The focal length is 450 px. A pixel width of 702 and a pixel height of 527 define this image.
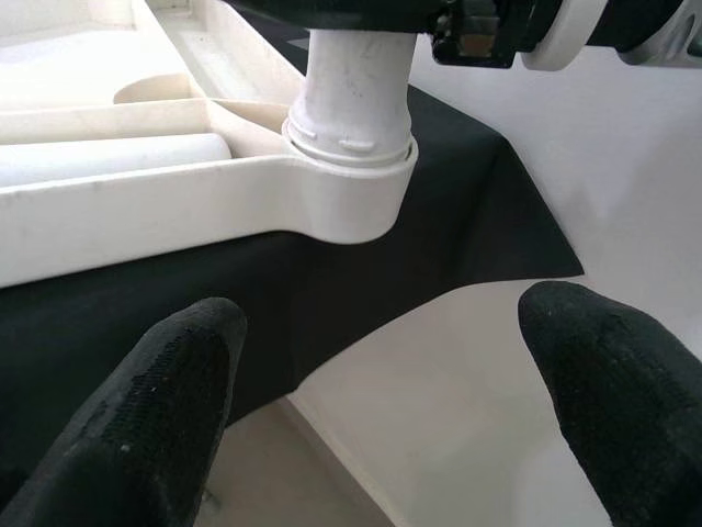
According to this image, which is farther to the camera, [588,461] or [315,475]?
[315,475]

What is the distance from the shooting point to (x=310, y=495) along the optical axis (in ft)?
2.81

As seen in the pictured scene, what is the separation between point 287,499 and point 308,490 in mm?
42

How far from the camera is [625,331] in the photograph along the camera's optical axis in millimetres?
73

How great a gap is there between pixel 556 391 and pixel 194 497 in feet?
0.22

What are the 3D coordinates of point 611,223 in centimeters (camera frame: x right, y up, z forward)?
(17.4, 2.7, 30.2)

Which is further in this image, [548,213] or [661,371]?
[548,213]

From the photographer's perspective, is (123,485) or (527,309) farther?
(527,309)

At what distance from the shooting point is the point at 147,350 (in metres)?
0.07

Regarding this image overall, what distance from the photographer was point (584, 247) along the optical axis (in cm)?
32.3

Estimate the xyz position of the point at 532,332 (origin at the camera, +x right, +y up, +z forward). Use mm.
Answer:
(38, -15, 95)

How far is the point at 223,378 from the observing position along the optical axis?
0.278 feet

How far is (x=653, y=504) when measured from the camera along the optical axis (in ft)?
0.20

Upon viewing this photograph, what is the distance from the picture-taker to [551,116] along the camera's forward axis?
0.31m

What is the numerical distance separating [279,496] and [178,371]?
88.6 centimetres

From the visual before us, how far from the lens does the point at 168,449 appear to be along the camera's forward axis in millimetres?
63

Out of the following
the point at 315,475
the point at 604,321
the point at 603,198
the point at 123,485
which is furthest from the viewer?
the point at 315,475

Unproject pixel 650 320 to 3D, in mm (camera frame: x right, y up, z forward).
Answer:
(50, -10, 75)

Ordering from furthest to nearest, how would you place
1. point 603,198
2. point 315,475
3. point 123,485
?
point 315,475, point 603,198, point 123,485

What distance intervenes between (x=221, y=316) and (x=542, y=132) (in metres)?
0.30

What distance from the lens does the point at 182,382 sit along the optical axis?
7.0 centimetres
